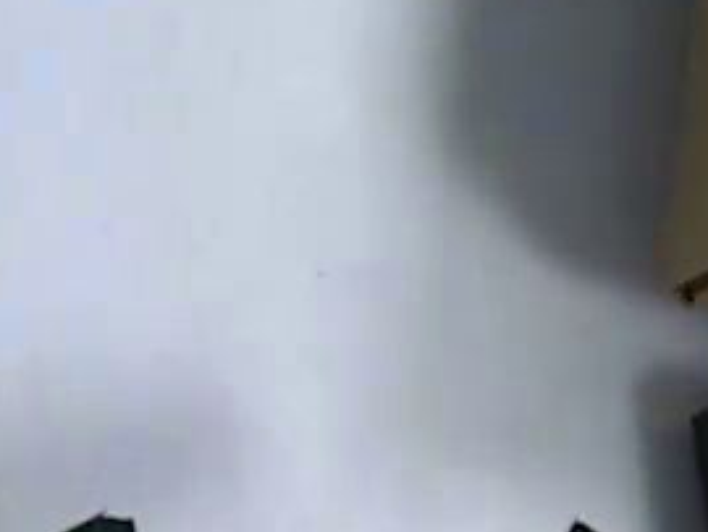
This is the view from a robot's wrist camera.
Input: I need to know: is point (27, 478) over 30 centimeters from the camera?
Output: no
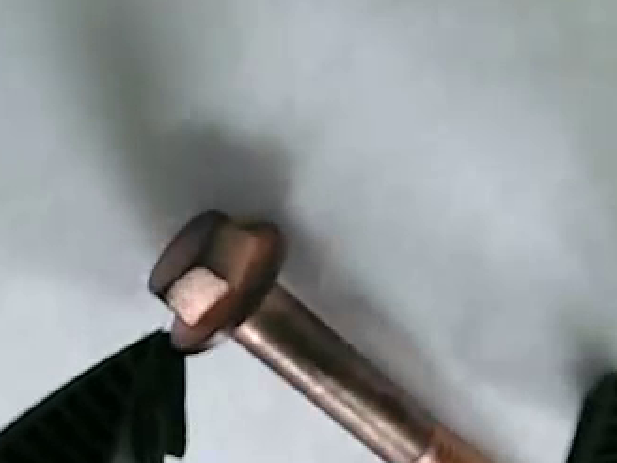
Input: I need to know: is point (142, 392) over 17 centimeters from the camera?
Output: no
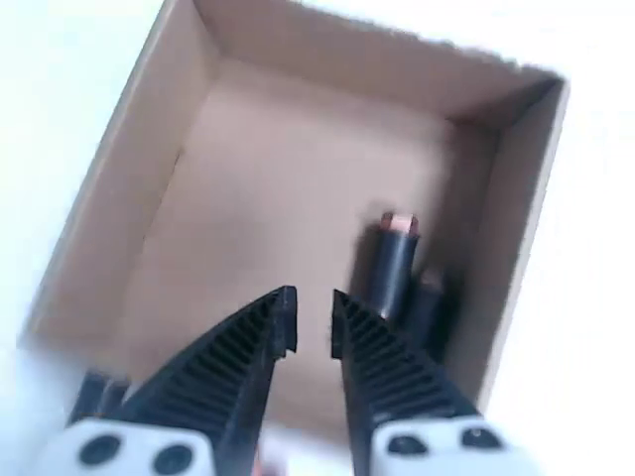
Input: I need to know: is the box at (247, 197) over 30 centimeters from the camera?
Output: no
